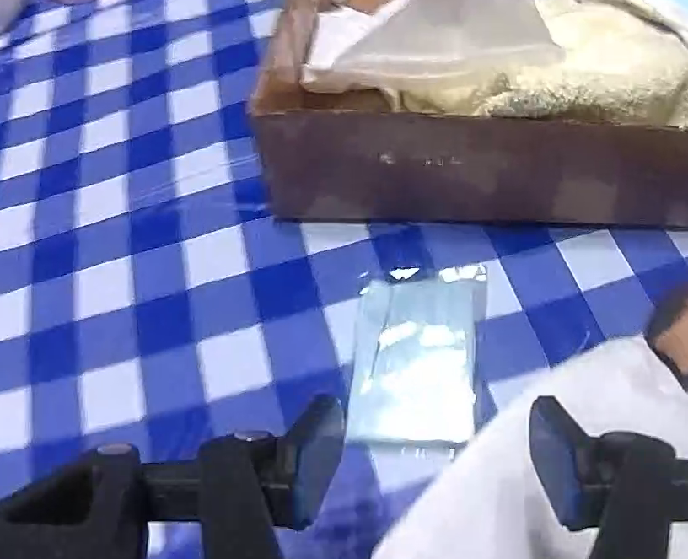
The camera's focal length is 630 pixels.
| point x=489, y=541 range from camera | 19.4 centimeters |
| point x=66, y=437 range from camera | 23.9 centimeters |
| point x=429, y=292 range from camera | 25.5 centimeters |
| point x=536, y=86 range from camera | 20.9 centimeters |
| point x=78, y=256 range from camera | 28.9 centimeters |
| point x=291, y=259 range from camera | 27.6 centimeters |
